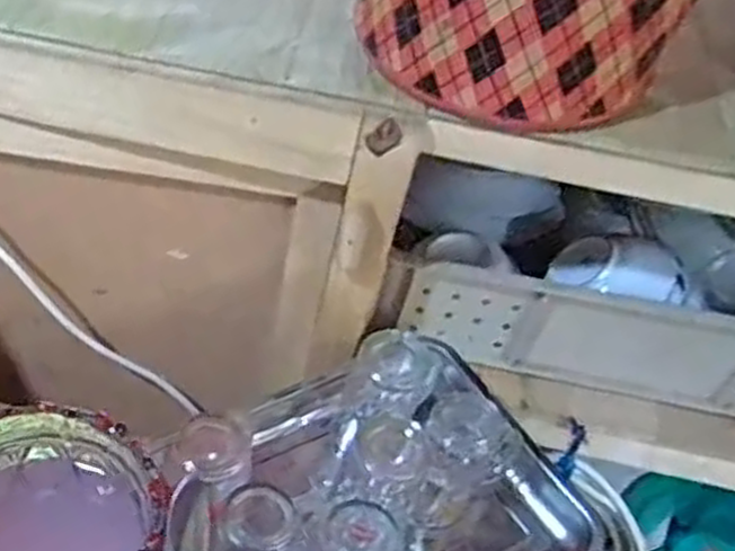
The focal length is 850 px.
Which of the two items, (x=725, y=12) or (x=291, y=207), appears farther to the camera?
(x=725, y=12)

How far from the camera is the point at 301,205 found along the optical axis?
864 millimetres

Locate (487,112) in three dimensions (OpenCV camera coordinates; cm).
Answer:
(9.1, -12.9, 76.3)

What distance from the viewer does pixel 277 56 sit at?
0.80m

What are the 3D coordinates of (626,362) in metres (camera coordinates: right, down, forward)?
(0.279, 0.102, 1.022)

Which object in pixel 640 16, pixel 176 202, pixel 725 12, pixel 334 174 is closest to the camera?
pixel 640 16

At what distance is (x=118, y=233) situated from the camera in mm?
935

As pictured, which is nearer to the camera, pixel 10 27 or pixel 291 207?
pixel 10 27

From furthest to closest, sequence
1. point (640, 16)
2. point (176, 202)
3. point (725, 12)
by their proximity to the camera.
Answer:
point (725, 12)
point (176, 202)
point (640, 16)

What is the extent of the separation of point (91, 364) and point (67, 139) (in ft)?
1.14

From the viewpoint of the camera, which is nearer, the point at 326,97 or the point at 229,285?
the point at 326,97

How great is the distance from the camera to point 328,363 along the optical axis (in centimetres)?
99.8

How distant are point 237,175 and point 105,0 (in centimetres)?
20.3

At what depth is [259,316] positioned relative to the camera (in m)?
1.01

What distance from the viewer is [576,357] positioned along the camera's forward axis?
102.2 cm

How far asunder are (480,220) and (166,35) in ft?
1.67

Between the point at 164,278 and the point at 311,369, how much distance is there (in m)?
0.20

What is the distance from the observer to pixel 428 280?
0.95m

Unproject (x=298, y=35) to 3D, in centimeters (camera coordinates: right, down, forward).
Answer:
(-7.0, -21.8, 83.5)

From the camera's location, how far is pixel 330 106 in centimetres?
76.2

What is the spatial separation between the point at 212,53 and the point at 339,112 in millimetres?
131

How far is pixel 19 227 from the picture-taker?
0.92 meters

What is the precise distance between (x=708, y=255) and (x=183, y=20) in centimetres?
64.4
